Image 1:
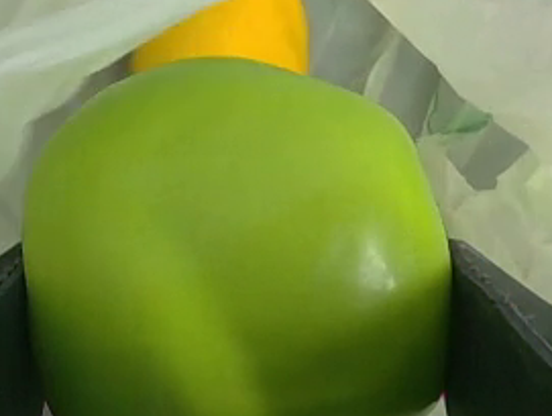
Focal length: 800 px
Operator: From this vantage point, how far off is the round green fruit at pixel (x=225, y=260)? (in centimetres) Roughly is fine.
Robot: 11 centimeters
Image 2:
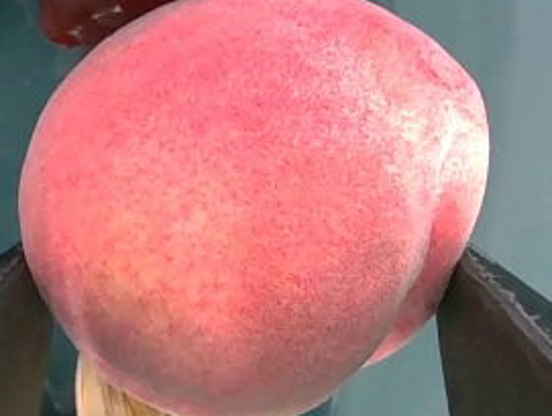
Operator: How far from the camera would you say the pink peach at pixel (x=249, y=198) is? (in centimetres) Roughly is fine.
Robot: 11 centimeters
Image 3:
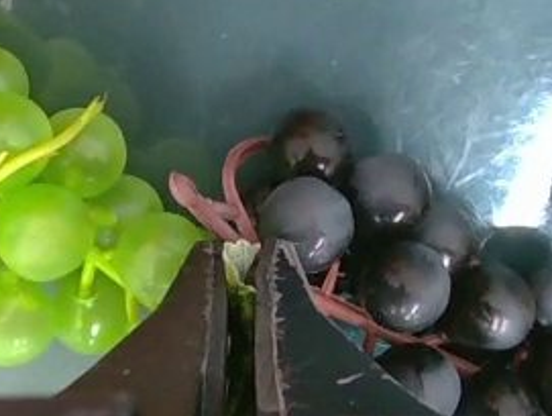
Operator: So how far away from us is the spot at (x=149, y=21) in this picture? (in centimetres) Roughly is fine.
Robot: 16 centimeters
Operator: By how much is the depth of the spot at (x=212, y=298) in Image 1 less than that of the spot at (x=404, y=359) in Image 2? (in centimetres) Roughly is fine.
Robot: 9 centimeters
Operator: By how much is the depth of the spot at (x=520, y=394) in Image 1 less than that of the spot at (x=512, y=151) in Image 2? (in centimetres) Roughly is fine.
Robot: 9 centimeters
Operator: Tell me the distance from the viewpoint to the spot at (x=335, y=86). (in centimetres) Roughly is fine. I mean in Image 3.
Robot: 17 centimeters
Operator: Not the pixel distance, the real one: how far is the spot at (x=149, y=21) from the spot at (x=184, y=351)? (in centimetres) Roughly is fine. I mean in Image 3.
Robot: 9 centimeters
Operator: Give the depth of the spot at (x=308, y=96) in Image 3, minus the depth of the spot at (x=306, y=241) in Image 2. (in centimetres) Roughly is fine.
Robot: 6 centimeters
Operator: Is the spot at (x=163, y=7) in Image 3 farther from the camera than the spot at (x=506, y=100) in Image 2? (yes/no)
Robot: no
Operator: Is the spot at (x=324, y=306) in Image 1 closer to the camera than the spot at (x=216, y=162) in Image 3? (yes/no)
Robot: yes
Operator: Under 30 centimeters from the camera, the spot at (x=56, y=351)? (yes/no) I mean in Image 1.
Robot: yes
